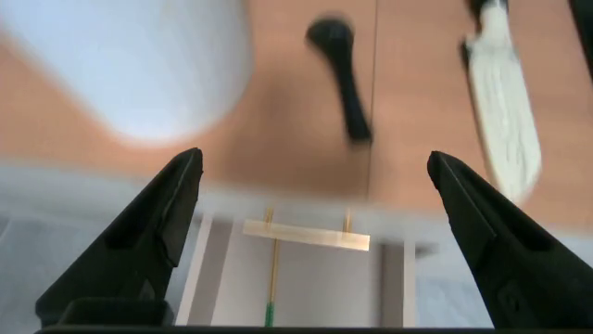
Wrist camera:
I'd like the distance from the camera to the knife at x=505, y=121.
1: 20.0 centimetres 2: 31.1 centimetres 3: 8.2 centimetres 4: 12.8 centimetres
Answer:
2
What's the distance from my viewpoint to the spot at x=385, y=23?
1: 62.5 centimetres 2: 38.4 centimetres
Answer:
2
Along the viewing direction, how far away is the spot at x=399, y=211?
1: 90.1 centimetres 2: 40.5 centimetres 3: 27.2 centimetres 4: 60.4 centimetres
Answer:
3
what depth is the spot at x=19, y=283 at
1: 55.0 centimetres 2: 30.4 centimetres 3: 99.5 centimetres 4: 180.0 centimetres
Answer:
3
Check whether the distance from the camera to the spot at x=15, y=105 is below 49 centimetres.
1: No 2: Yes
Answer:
2
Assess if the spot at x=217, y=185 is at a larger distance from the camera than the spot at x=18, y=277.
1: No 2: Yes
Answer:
1
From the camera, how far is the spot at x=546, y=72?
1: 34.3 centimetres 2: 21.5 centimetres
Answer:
1
